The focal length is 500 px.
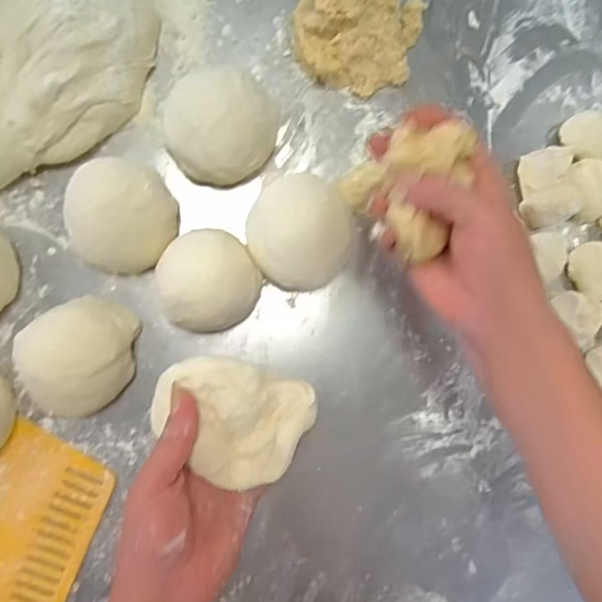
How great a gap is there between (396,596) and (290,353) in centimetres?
22.9

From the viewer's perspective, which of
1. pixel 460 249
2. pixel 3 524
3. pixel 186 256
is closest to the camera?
pixel 460 249

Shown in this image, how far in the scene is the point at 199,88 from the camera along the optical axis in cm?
36.4

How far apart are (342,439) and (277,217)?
19.8 centimetres

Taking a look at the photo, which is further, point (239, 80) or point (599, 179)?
point (599, 179)

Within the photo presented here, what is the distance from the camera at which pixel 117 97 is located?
392 millimetres

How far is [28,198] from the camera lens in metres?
0.409

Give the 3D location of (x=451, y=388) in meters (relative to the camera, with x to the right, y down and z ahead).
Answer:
(0.134, 0.078, 0.442)

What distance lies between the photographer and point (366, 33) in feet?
1.334

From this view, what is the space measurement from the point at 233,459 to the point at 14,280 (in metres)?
0.230

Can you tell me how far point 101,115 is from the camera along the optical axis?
0.395 metres

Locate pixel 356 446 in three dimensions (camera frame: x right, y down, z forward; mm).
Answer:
(48, 126, 430)

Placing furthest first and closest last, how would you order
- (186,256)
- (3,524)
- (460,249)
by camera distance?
(3,524)
(186,256)
(460,249)

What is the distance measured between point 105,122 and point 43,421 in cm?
24.8

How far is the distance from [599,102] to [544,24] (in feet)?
0.285

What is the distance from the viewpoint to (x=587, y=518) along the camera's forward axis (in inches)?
11.88

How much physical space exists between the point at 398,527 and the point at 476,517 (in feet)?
0.233

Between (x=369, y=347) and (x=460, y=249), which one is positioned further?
(x=369, y=347)

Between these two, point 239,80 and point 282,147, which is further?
point 282,147

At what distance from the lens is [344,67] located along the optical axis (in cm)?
41.9

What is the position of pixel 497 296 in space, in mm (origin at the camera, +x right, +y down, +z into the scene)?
(122, -3, 307)

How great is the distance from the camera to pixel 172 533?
297 millimetres

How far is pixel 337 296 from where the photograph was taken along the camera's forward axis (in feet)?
1.428
